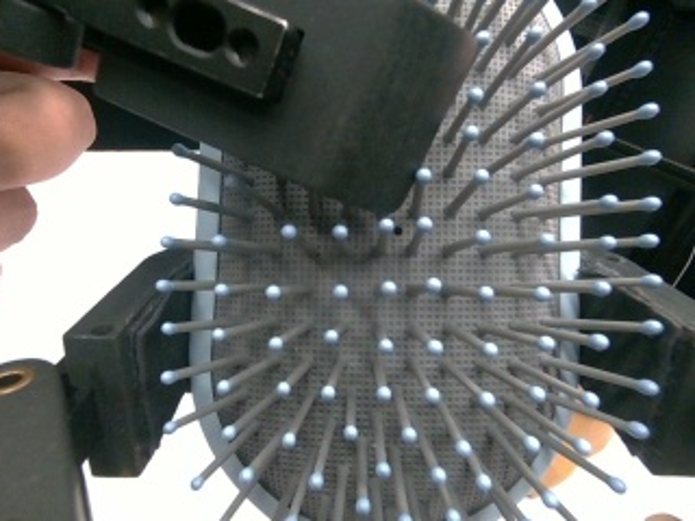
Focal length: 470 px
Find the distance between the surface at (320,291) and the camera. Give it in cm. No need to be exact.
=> 9 cm
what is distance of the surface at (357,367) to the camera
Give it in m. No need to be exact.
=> 0.09 m
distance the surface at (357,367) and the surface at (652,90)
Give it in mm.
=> 1687 mm
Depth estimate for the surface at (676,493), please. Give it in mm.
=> 257 mm
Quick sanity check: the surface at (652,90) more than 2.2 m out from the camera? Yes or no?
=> no
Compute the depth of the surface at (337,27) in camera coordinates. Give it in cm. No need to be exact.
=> 7 cm
